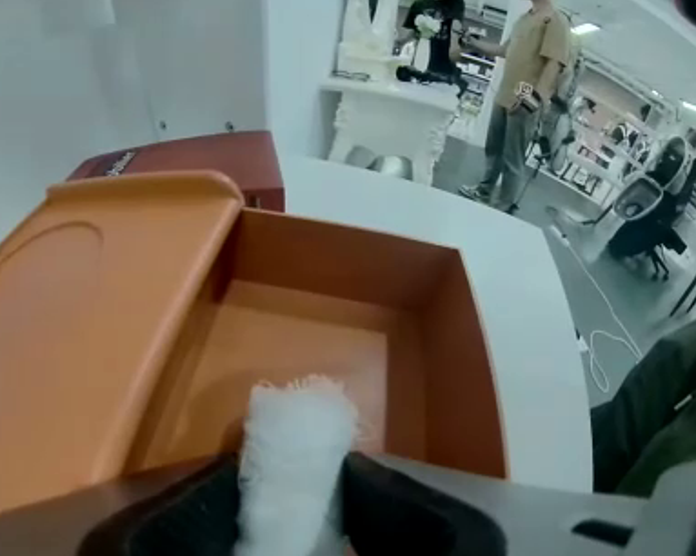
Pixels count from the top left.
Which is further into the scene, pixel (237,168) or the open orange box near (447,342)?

The more distant is pixel (237,168).

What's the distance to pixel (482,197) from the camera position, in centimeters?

Somewhere near 211.1 cm.

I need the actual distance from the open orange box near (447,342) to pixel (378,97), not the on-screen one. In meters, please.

About 1.009 m apart.

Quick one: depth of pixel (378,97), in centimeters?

Approximately 89.9 cm.

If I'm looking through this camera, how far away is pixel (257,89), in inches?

The camera is 11.6 in from pixel (257,89).

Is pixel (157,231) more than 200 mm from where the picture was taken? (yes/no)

No.

